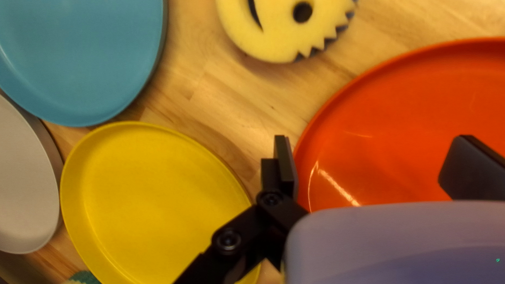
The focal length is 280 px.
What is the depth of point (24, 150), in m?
0.36
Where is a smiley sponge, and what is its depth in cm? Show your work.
Position in the image: (279, 30)
Opposite edges: (226, 31), (338, 31)
Span in the image = 338 - 226 = 112 px
Actual span: about 8.8 cm
Distance = focal length * actual span / span in the image = 280 * 8.8 / 112 = 22.0 cm
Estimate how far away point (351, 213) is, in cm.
7.6
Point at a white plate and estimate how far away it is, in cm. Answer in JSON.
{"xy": [30, 159], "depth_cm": 36.0}
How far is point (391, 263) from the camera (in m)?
0.06
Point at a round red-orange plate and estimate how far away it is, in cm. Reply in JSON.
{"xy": [427, 99], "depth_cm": 21.1}
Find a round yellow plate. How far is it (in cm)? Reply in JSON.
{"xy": [151, 192], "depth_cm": 31.8}
